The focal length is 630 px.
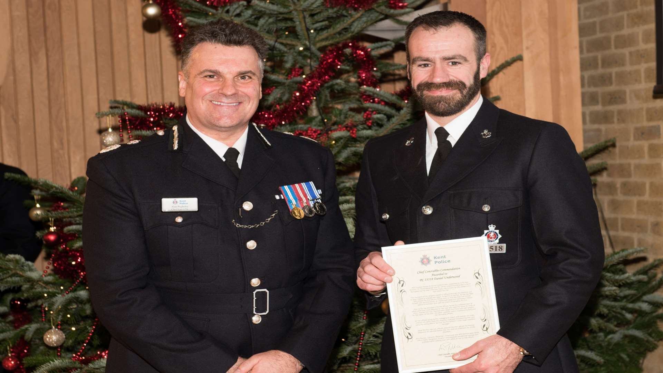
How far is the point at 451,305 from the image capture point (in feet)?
6.43

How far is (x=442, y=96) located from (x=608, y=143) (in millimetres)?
2218

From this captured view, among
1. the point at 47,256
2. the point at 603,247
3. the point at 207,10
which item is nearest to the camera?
the point at 603,247

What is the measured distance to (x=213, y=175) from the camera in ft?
7.27

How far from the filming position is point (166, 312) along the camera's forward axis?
205cm

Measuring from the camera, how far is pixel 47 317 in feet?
12.3

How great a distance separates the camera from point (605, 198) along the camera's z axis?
501 cm

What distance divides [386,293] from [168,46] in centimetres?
336

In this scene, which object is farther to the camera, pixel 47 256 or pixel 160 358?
pixel 47 256

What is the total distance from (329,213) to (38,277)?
1.96 metres

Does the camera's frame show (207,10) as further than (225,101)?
Yes

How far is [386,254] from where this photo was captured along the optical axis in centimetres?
201

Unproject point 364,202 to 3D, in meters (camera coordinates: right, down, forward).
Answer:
(0.13, 0.06, 2.38)

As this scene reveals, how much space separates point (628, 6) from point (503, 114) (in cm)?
311

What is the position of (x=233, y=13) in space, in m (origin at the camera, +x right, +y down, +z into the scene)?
(-0.56, -0.98, 3.61)

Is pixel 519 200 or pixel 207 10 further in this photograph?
pixel 207 10

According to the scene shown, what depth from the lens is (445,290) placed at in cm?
196

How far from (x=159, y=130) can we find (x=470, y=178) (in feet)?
6.45

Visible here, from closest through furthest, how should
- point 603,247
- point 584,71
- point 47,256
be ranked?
point 603,247 → point 47,256 → point 584,71

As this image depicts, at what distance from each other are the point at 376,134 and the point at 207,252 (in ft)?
5.41

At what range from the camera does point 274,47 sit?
3.71 meters

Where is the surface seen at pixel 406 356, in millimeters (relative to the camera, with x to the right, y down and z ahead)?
(232, 529, 1970)

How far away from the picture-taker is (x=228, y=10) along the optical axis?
3.75 metres
